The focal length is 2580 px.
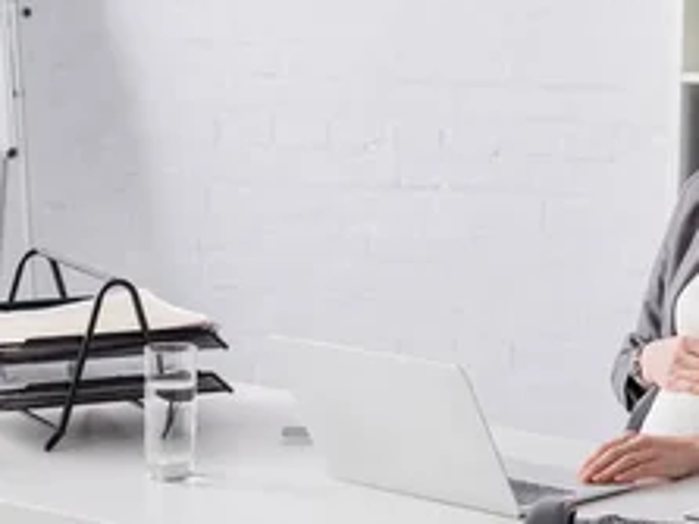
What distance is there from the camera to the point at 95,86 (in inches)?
214

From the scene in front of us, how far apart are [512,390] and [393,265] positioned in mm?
354

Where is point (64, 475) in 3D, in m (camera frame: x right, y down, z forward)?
(-0.32, 0.24, 2.91)

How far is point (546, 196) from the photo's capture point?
16.1ft

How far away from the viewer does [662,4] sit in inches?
184

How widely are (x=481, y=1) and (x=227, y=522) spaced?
2.42 metres

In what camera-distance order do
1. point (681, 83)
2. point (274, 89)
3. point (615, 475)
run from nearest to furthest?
point (615, 475), point (681, 83), point (274, 89)

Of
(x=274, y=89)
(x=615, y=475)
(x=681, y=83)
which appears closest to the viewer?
(x=615, y=475)

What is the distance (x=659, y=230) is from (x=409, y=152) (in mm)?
579

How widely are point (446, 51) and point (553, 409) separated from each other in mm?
719

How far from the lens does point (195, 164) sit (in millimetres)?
5343

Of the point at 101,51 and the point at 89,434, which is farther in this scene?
the point at 101,51

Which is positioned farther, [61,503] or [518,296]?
[518,296]

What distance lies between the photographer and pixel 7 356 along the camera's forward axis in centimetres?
308

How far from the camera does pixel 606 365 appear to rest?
16.0 ft

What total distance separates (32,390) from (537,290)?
1996 millimetres

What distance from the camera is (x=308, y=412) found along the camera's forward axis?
111 inches

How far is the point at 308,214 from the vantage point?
5.23m

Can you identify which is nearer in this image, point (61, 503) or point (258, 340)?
point (61, 503)

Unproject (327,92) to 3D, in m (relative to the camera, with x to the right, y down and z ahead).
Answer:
(-0.04, -0.34, 5.15)

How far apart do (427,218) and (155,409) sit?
226cm

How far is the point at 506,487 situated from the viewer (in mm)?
2616

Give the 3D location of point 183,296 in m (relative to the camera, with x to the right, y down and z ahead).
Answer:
(-0.35, 0.07, 5.43)
